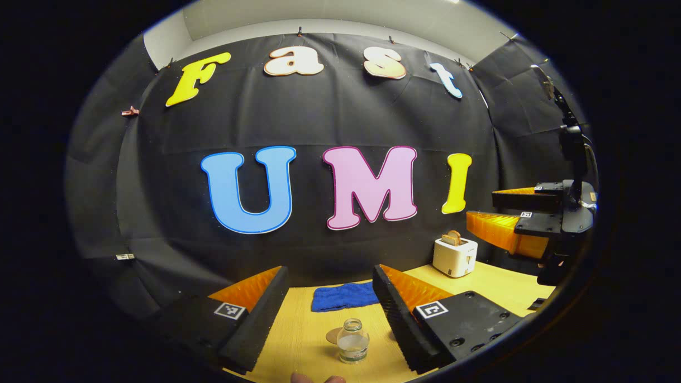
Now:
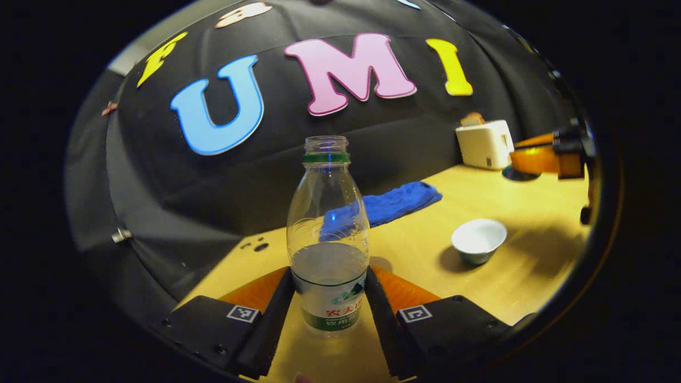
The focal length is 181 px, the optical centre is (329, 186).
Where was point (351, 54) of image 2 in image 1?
[377, 174]
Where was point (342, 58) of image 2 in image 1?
[368, 177]
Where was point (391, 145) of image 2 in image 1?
[379, 254]
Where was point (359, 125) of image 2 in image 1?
[361, 239]
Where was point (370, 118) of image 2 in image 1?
[372, 232]
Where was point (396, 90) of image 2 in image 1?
[400, 214]
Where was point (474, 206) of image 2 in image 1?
hidden
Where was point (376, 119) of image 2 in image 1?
[376, 233]
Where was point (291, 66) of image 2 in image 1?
[324, 175]
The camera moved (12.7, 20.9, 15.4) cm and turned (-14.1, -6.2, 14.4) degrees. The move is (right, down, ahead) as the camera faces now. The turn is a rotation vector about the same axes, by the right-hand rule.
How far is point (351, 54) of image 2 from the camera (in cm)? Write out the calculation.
In image 1: (377, 174)
Lens distortion: too large to triangulate
Estimated depth ≈ 39.3 cm
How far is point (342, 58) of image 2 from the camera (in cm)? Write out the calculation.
In image 1: (368, 177)
Lens distortion: too large to triangulate
Estimated depth ≈ 39.5 cm
